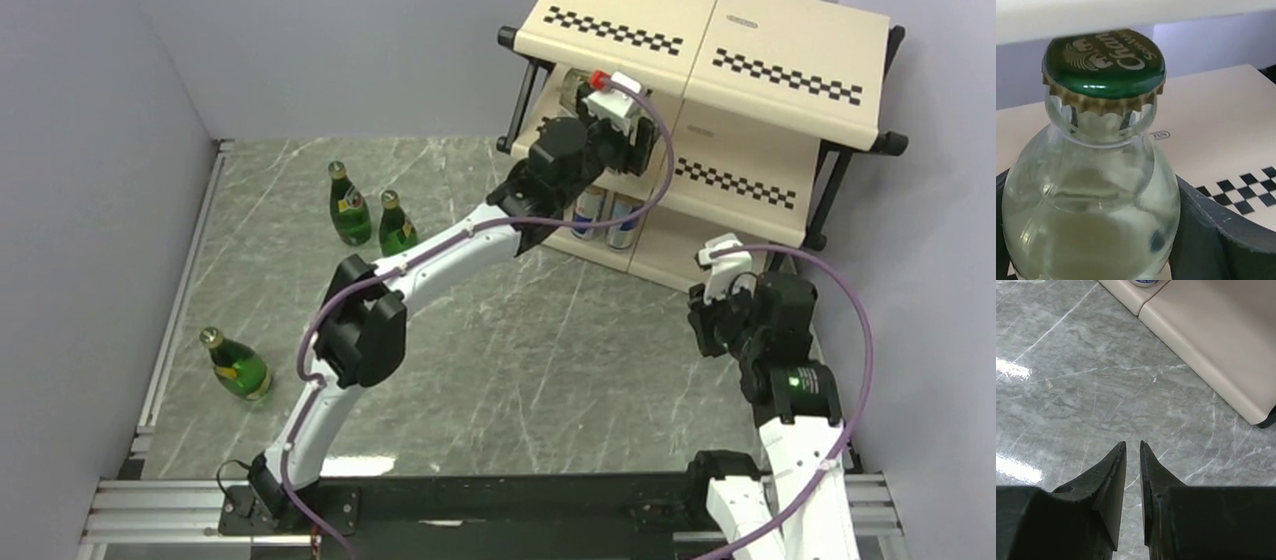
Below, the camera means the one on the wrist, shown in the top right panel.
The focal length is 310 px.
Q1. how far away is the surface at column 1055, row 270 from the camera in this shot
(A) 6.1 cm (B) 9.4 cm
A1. B

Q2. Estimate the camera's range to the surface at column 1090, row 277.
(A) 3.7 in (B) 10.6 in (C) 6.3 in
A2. A

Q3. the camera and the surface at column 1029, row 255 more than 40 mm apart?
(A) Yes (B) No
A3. A

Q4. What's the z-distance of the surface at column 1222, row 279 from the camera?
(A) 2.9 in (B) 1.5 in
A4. A

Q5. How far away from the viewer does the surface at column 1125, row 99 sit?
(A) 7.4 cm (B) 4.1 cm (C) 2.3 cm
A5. A

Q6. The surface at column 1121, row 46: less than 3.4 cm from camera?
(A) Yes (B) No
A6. B

